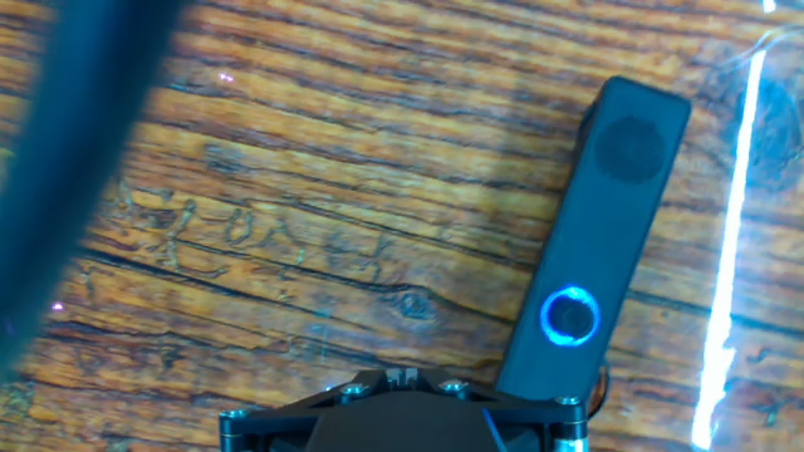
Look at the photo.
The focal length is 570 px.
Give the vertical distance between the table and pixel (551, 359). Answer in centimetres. Its height is 5.9 centimeters.
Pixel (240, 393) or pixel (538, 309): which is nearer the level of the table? Pixel (240, 393) is lower.
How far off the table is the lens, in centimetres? The camera is at 42.0 centimeters.
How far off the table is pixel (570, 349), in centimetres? It's 6.0 centimeters up.
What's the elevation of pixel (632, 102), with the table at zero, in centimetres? It's 5.8 centimeters up.
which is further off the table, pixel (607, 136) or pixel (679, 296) Pixel (607, 136) is higher.
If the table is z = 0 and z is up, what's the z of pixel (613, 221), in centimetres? Its height is 5.9 centimeters.
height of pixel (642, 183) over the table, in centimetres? It's 6.1 centimeters up.
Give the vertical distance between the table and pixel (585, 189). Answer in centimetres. It's 5.7 centimeters up.
